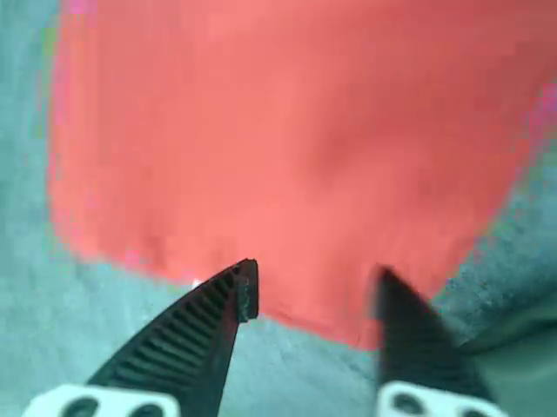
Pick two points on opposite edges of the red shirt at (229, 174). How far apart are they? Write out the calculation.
Real size ~ 20.8 cm
Edges: (49, 174), (516, 174)
Apparent size = 516 - 49 = 467 px
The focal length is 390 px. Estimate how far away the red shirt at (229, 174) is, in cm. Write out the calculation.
Depth = focal length * real size / apparent size = 390 * 20.8 / 467 = 17.4 cm
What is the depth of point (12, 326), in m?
0.220
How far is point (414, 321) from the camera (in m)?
0.098
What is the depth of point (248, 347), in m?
0.223
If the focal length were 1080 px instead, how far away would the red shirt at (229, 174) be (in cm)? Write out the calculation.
Depth = focal length * real size / apparent size = 1080 * 20.8 / 467 = 48.1 cm
